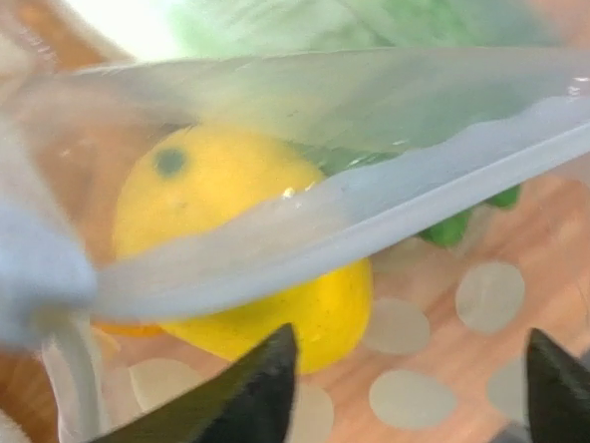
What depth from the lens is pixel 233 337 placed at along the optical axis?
7.00 inches

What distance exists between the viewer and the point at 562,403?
10.3 cm

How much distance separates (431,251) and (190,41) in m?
0.15

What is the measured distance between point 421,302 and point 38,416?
0.16 metres

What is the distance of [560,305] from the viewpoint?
297 mm

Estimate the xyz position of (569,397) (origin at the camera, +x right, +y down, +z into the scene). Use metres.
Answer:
(0.045, 0.029, 0.098)

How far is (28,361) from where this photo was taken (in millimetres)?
265

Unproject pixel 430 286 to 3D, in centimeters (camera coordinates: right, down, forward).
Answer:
(6.2, 3.0, 28.9)

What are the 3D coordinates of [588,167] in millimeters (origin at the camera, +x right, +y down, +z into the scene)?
(146, -28, 305)

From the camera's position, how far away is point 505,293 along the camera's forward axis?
0.963 feet

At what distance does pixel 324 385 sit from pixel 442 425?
5.9cm

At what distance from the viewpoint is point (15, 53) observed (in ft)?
0.90

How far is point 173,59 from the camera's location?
0.18m

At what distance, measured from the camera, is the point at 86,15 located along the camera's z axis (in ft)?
0.60

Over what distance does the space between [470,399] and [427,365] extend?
27 millimetres

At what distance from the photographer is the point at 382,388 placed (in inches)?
11.10
